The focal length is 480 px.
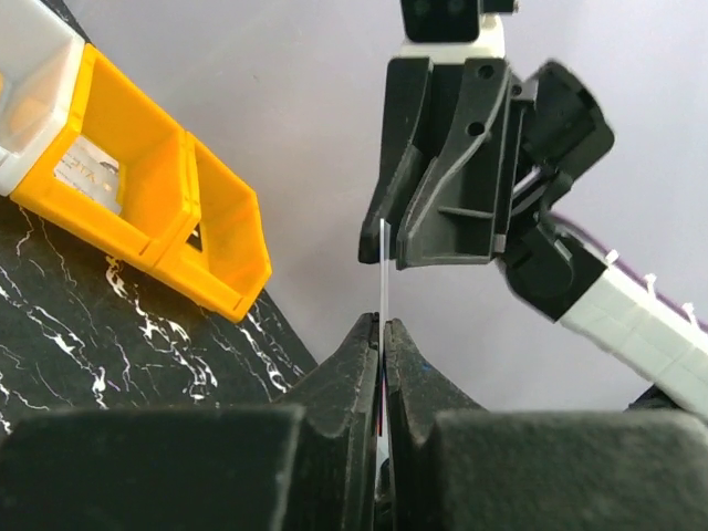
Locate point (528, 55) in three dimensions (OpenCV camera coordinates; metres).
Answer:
(0.220, -0.265, 0.588)

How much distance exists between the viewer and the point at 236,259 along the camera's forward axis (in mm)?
571

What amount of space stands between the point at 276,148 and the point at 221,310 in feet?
0.85

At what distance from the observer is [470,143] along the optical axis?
20.9 centimetres

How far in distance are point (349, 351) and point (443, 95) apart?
0.17 meters

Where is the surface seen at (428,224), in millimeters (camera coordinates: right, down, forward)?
(31, -17, 196)

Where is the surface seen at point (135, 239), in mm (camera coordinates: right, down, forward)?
(-189, -23, 429)

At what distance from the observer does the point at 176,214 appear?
0.45 meters

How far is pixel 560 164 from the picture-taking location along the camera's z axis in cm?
30.6

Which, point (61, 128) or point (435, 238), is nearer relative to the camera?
point (435, 238)

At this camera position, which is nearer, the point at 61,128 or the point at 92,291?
the point at 61,128

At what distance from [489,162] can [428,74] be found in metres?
0.05

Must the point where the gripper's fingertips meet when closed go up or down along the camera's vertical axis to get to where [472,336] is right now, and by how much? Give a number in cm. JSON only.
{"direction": "down", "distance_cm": 8.8}

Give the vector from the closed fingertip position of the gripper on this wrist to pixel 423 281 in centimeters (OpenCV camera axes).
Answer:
(9.3, 0.4, 54.1)

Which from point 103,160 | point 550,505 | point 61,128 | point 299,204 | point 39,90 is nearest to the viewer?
point 550,505

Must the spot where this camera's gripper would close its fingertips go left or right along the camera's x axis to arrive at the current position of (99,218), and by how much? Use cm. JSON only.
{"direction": "left", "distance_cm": 21.4}

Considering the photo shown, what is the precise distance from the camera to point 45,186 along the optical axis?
368 millimetres

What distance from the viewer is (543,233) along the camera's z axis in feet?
1.00

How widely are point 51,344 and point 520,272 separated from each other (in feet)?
1.09

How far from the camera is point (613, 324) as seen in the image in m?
0.34

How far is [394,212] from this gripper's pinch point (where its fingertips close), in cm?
6.6

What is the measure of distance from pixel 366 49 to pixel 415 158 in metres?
0.46

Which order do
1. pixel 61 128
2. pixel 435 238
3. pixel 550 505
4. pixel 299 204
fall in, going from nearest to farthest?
pixel 550 505, pixel 435 238, pixel 61 128, pixel 299 204

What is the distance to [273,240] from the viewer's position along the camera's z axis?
70.2 cm

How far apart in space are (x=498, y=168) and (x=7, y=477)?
0.746 ft

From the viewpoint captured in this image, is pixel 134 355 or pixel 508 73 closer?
pixel 508 73

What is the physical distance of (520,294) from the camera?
12.90 inches
